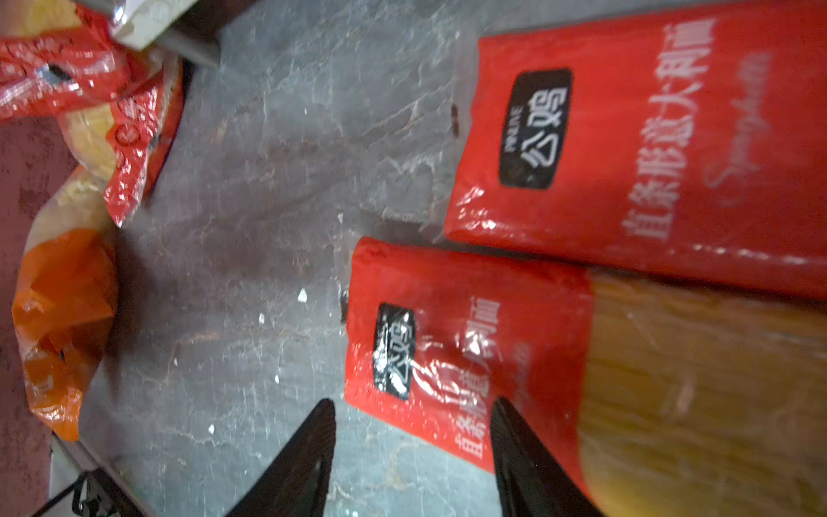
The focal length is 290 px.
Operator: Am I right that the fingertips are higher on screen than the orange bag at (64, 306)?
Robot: no
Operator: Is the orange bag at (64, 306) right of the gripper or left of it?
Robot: left
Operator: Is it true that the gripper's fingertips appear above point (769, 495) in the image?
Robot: yes
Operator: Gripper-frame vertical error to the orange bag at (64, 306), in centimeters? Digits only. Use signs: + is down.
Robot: 7.8
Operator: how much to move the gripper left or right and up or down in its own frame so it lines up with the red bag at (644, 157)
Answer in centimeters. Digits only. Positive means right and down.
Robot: 7.6, -7.1
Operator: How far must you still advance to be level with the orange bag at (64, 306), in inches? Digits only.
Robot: 6.4
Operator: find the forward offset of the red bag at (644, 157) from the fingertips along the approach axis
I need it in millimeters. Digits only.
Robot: 32
